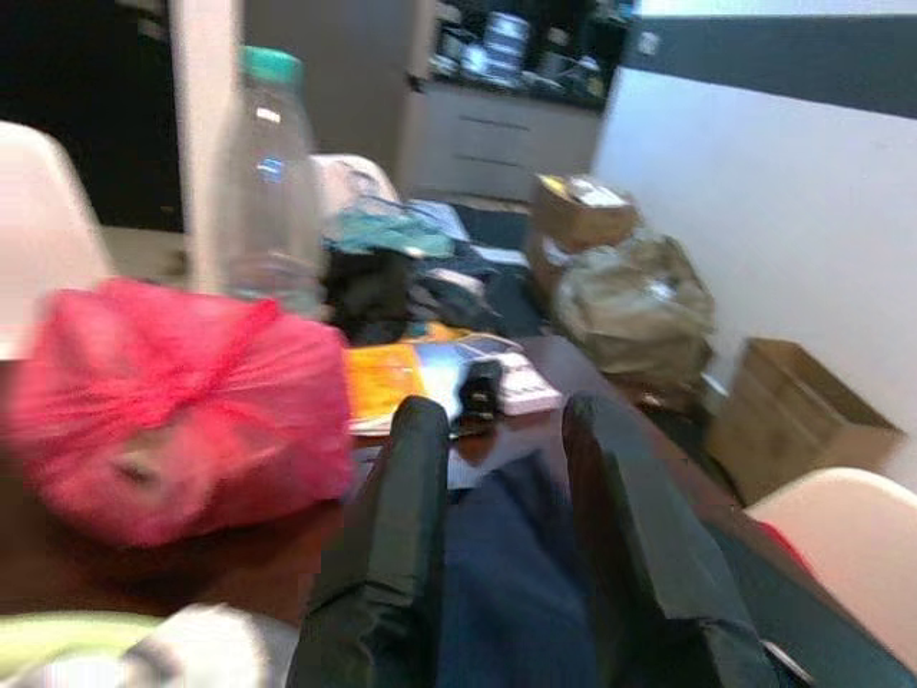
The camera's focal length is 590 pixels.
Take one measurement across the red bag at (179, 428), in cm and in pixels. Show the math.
True size ~ 14.9 cm
Edges: (169, 290), (188, 535)
Size in pixels = sqrt((188 - 169)**2 + (535 - 290)**2) = 246 px
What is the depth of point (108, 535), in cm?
30.5
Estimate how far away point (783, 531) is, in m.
0.551
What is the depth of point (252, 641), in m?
0.204
